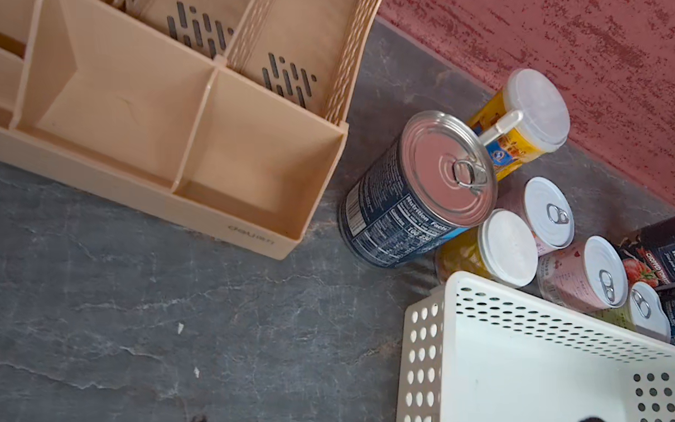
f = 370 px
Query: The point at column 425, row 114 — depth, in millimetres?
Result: Maybe 269 millimetres.
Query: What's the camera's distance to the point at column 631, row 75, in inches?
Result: 18.5 inches or so.
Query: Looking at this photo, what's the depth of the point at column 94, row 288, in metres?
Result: The camera is 0.257 metres from the point at column 94, row 288.
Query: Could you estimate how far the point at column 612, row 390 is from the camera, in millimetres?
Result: Somewhere near 400 millimetres.
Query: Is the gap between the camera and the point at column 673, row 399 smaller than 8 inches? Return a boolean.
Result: False
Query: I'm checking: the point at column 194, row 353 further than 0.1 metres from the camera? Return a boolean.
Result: True
